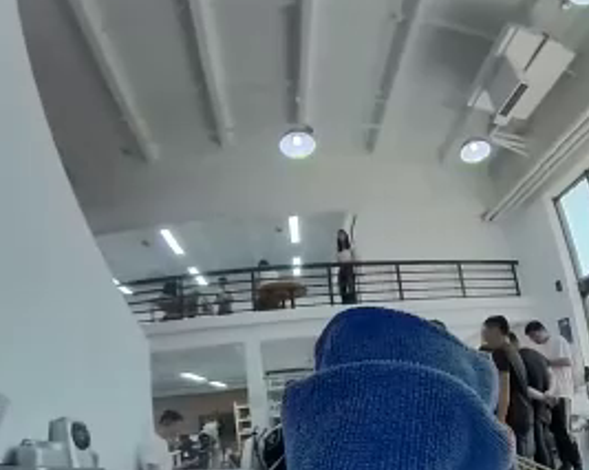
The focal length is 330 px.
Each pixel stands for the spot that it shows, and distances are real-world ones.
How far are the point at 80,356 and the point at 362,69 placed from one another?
221.21 inches

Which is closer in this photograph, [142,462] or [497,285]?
[142,462]

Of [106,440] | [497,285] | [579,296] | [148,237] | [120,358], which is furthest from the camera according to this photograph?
[148,237]

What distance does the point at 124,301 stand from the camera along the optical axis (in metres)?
3.185

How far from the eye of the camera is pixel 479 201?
672.7 cm

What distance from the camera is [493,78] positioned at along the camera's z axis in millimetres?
4335

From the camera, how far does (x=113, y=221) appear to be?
6713 mm

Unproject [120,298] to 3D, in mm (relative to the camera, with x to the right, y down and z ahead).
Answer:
(-1676, 512, 3101)

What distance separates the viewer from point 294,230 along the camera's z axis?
7465mm

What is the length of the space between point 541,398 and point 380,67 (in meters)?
5.475

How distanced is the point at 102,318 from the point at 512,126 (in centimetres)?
681.1

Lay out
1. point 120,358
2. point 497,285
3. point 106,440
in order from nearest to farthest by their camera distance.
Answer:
point 106,440 → point 120,358 → point 497,285

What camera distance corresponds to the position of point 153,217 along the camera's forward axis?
264.26 inches

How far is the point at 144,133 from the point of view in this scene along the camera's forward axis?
253.18 inches

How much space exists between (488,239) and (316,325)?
413.0 cm

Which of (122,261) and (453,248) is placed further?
(122,261)

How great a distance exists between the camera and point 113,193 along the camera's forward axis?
6861 millimetres

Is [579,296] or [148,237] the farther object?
[148,237]

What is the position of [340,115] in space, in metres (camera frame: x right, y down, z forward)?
(0.797, -2.248, 6.461)

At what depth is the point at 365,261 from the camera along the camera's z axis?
6.094m

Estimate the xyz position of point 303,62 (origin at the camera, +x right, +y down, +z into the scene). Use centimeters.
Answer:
(6.3, -270.3, 539.8)

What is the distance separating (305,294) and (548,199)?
195.17 inches

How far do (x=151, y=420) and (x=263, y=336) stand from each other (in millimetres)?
2339
